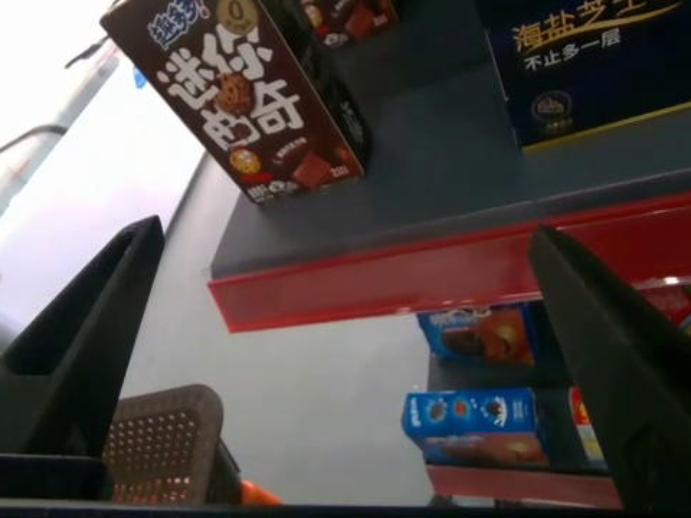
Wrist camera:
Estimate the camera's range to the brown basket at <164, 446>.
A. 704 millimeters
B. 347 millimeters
B.
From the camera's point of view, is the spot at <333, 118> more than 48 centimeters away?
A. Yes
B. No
B.
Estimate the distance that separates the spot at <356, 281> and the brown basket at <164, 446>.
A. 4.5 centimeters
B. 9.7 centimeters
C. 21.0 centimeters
C.
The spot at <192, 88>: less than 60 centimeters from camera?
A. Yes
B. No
A.
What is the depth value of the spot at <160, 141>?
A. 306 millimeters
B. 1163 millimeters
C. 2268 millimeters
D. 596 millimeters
C.
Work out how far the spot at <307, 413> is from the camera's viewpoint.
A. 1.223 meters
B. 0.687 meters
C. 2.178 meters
A.
